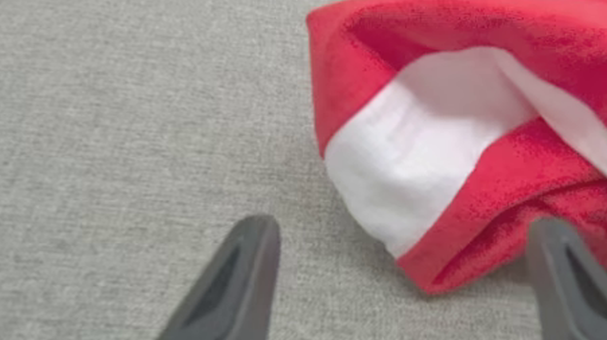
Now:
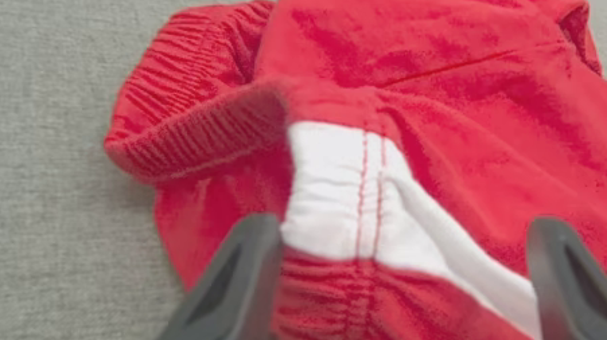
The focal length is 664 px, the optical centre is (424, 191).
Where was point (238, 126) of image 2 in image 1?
out of view
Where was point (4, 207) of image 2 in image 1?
hidden
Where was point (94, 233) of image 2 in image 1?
hidden
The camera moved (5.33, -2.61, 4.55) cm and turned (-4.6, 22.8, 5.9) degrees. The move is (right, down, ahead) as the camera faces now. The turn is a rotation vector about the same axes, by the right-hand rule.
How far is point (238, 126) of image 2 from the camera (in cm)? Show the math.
In image 1: out of view, so can't triangulate
Depth by eye ≈ 16.2 cm
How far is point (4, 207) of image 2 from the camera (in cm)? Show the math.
In image 1: hidden, so can't triangulate
Depth by eye ≈ 16.6 cm
